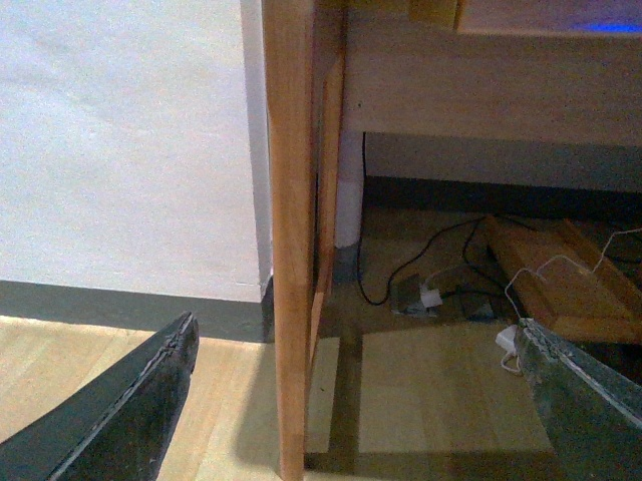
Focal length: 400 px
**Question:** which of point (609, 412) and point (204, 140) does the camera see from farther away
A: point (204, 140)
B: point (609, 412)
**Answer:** A

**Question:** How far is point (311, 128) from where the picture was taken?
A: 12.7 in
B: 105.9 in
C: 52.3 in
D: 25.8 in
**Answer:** A

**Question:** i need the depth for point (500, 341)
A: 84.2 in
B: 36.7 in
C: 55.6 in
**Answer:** B

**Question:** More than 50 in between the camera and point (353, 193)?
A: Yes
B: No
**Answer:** B

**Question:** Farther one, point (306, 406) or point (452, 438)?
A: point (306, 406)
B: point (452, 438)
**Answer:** B

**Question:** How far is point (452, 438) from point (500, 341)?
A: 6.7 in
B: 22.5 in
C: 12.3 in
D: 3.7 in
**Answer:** C

